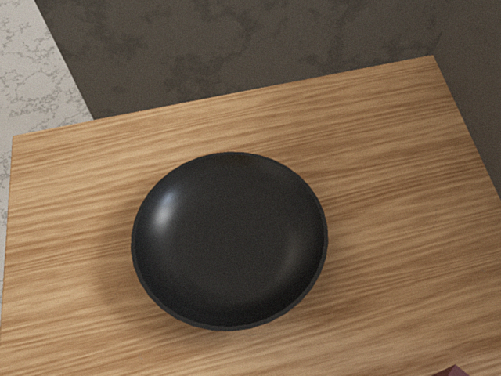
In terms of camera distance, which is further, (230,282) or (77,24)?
(77,24)

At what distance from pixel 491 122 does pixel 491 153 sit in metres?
0.03

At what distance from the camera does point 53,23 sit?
2.070 ft

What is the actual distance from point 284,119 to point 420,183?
0.13 meters

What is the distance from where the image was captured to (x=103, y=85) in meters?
0.75

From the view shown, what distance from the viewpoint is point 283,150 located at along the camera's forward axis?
38.3 centimetres

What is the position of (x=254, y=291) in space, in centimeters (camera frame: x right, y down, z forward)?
(0.3, 7.4, 31.1)

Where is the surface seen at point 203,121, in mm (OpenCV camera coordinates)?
(-44, -63, 403)

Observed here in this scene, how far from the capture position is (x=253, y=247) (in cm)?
33.0

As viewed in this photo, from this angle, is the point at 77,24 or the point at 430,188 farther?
the point at 77,24

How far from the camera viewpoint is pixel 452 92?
0.41m

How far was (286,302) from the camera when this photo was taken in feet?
0.95

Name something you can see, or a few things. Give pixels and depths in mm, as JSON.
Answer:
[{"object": "bowl", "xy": [229, 241], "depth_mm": 333}]

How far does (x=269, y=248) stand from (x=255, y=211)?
3.4 centimetres

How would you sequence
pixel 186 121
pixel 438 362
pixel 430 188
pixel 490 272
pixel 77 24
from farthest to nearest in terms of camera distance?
pixel 77 24 > pixel 186 121 > pixel 430 188 > pixel 490 272 > pixel 438 362

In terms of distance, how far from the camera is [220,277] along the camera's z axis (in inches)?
12.50

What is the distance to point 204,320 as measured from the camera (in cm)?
28.4
